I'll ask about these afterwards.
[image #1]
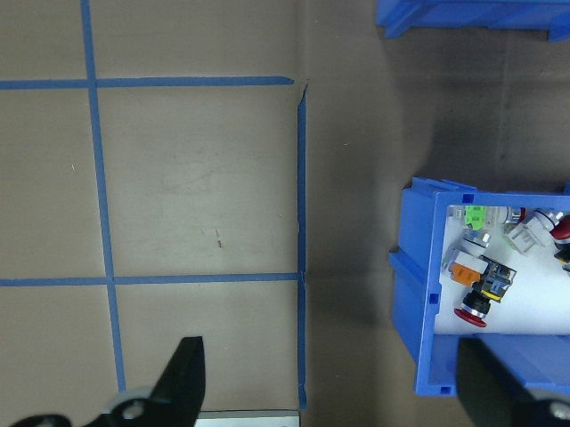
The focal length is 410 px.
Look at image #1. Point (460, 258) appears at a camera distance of 18 in.
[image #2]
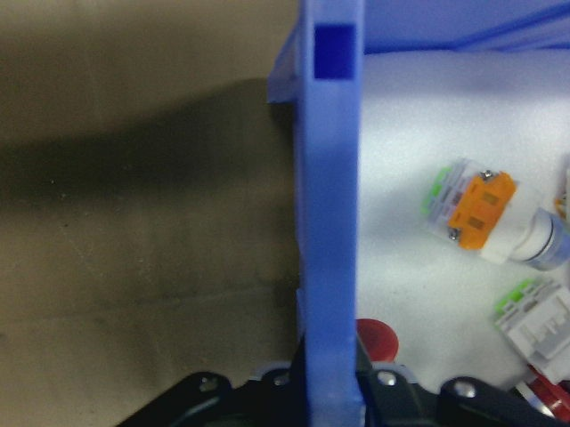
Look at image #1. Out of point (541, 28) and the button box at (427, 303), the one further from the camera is point (541, 28).
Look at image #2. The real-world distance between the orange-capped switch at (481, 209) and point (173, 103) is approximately 7 in.
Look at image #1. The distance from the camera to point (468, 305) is 19 in.
